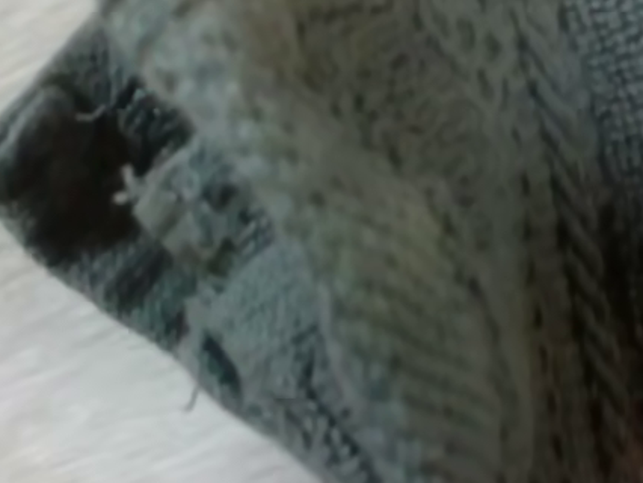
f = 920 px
Can you tell how far the spot at pixel (446, 83) is from the camera? (Unit: cm)
Answer: 9.8 cm.
What's the straight distance from the spot at pixel (498, 55) over to the spot at pixel (373, 344)? (Unit: cm)
Answer: 3.7 cm.
is the spot at pixel (46, 153) closer than 19 cm to the camera
(Y/N)
Answer: Y.
What is the direct line distance between the spot at pixel (492, 88) and the spot at pixel (538, 132)? (Unit: cm)
Answer: 0.7 cm.
Estimate how far from the lens the spot at pixel (538, 132) is. (Unit: cm)
Answer: 10.0 cm.
What depth would a depth sensor at the camera report for the spot at pixel (373, 344)? (Unit: cm)
Answer: 8.0 cm.
Based on this photo, what's the distance between the spot at pixel (476, 162) and the spot at pixel (446, 83)? (Unit: cm)
Answer: 0.9 cm.
From the camera's point of view, is the spot at pixel (492, 88) more than 4 cm away? (Y/N)
Answer: Y.
